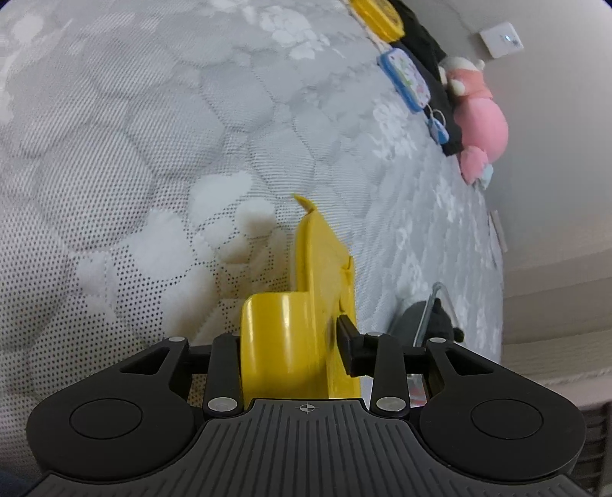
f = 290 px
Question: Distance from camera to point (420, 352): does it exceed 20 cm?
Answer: No

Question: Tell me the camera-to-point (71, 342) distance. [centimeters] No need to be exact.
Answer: 10 cm

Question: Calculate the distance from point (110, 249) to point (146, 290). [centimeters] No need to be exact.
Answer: 3 cm

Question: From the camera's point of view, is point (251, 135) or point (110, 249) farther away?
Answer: Point (251, 135)

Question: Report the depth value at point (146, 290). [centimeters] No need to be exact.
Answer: 14 cm

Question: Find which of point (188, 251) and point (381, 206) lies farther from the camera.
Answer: Point (381, 206)

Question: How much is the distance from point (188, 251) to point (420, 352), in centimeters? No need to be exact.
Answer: 13 cm

